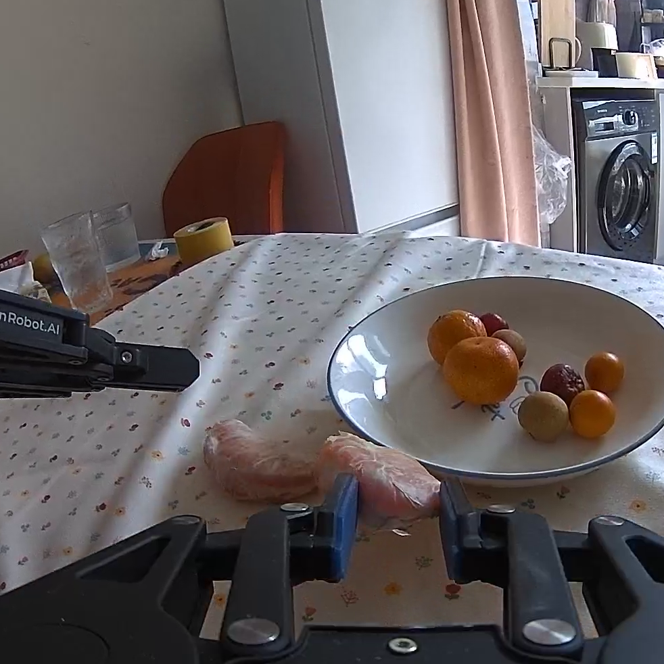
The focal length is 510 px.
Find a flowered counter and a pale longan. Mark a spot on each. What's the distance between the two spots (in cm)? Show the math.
Flowered counter: pixel (117, 459), depth ≈ 30.4 cm
Pale longan: pixel (543, 418), depth ≈ 25.8 cm
Gap in the image plane ≈ 27.3 cm
Depth gap = 30.4 - 25.8 = 4.6 cm
Straight-line distance = √(gap in the image plane² + depth gap²) = √(27.3² + 4.6²) = 27.7 cm
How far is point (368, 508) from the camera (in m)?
0.129
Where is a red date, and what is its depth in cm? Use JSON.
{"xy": [562, 381], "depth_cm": 27.7}
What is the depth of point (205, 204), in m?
1.273
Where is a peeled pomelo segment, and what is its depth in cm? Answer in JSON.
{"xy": [388, 473], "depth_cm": 13.4}
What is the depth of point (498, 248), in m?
0.535
